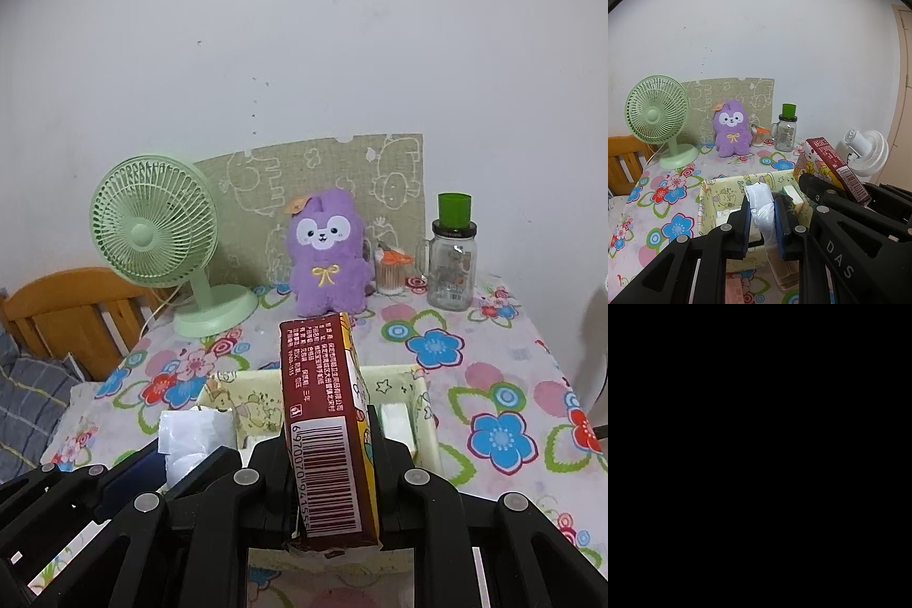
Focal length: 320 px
| straight-line distance the fabric bin at column 429, row 424 to the red tissue box at column 327, row 429 | 16.1 centimeters. |
| farther item, the fabric bin at column 429, row 424 vs the red tissue box at column 327, row 429 | The fabric bin. |
| lens-to-point column 272, row 312 distance | 58.7 centimeters. |
| estimated 3D distance, point column 55, row 407 to point column 123, row 365 | 47.9 centimeters. |
| point column 573, row 532 z-depth | 15.5 centimeters. |
| nearer the camera, point column 329, row 175 or point column 163, row 159 | Point column 163, row 159. |
| 3D distance between point column 163, row 159 and point column 258, row 580 | 49.1 centimeters. |
